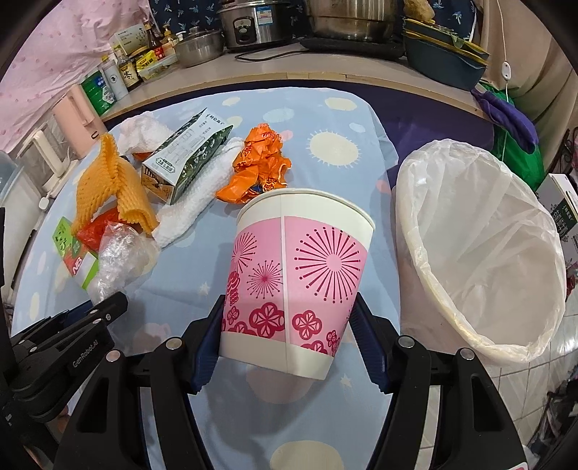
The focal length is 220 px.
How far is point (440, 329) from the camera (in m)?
0.132
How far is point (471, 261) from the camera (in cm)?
28.8
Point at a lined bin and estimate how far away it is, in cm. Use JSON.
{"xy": [481, 246], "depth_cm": 26.3}
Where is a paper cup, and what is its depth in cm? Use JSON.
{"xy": [296, 275], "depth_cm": 8.9}
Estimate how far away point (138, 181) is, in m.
0.194
